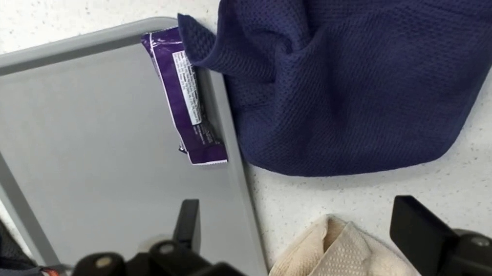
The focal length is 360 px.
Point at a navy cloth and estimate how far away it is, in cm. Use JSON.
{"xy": [352, 98], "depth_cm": 35.1}
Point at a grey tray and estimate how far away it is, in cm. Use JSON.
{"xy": [98, 147], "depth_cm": 41.4}
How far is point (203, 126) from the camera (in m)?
0.364
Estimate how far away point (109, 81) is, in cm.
37.6
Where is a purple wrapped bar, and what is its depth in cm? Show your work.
Position in the image: (179, 98)
Opposite edges: (156, 31), (208, 163)
Size in the image = √((208 − 156)² + (163 − 31)²) = 142 px
Real size ≈ 14.5 cm
Depth = focal length × real size / size in the image = 360 × 14.5 / 142 = 36.8 cm
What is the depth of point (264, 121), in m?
0.351
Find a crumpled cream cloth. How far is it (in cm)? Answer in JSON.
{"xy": [343, 259], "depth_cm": 40.7}
